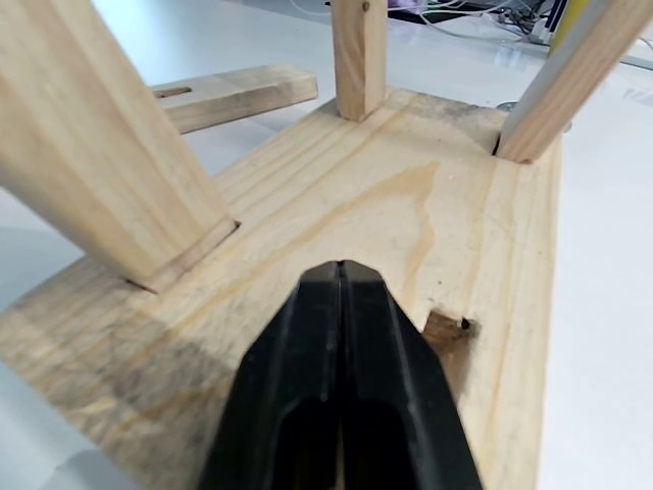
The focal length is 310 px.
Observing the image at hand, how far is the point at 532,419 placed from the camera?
0.261 feet

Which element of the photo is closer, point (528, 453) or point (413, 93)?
point (528, 453)

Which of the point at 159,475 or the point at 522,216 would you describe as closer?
the point at 159,475

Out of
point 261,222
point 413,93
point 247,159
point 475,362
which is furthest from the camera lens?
point 413,93

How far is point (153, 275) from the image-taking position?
0.10m

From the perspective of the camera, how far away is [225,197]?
5.42 inches

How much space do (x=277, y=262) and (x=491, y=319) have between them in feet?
0.24

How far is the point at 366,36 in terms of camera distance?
161 millimetres

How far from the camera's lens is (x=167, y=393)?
0.08 m

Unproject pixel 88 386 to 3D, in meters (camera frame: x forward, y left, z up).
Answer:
(0.081, 0.063, -0.033)

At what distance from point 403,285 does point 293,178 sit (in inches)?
3.11

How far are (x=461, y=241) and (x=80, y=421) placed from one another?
0.13m

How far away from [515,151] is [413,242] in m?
0.09

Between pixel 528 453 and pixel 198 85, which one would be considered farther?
pixel 198 85

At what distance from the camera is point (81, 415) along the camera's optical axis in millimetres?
75

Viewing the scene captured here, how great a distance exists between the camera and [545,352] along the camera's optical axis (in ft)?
0.30

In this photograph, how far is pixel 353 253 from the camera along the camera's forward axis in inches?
4.58

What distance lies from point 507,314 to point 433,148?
0.11 m

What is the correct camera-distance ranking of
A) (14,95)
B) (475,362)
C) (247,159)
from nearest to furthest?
(14,95), (475,362), (247,159)

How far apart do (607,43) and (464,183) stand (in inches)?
2.88

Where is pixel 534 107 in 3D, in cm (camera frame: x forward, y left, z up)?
(14.7, -9.6, 7.2)

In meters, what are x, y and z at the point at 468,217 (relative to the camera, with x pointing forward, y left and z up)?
(0.134, -0.059, 0.018)

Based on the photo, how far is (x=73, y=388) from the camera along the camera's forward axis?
80mm
